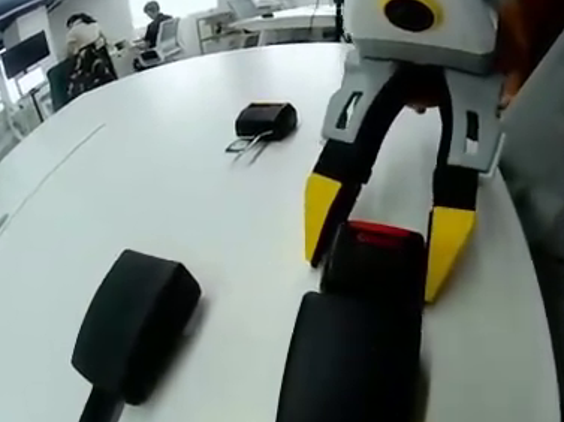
* **depth reading for the spot at pixel <262, 265>:** 18.2 cm
* **the spot at pixel <150, 264> z-depth:** 15.4 cm
* **the spot at pixel <258, 223> distance from the spot at pixel <159, 376>:** 11.3 cm
* **Distance (the spot at pixel <400, 195>, the spot at pixel <150, 264>):** 16.8 cm
* **distance from the spot at pixel <455, 394> to the spot at pixel <262, 265>:** 12.5 cm
* **closest between the spot at pixel <400, 195> and the spot at pixel <418, 338>:** the spot at pixel <418, 338>
